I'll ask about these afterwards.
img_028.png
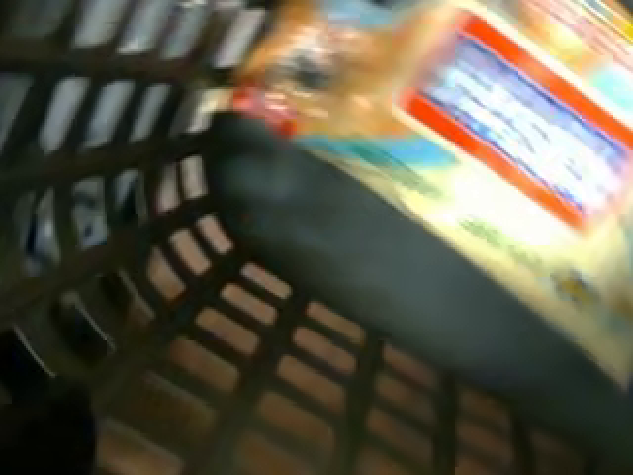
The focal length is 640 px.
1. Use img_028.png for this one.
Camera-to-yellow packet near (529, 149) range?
0.238 metres
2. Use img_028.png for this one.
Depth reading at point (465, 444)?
0.249 metres
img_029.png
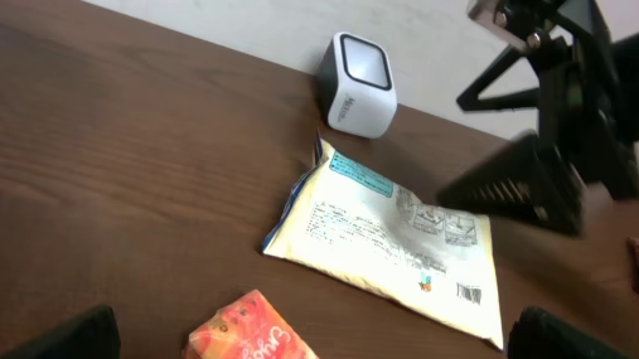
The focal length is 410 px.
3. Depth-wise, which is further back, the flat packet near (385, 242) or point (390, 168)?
point (390, 168)
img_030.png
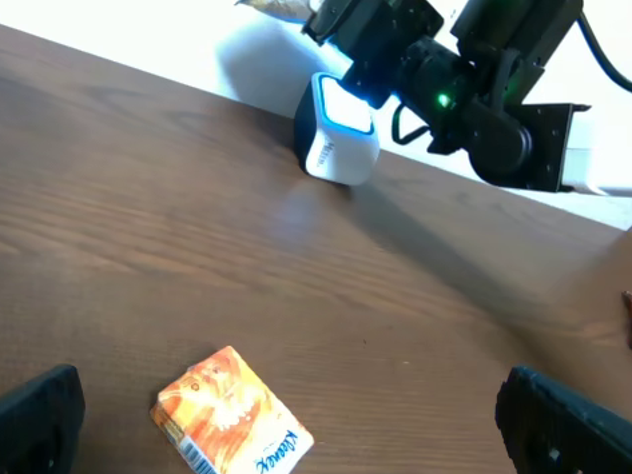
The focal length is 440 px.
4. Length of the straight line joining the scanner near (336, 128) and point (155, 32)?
0.242 metres
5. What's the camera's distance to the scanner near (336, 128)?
0.482 metres
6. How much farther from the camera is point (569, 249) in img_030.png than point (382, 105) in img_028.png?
0.480 metres
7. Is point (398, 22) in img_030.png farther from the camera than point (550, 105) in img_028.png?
yes
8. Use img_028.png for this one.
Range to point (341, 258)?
0.284 metres
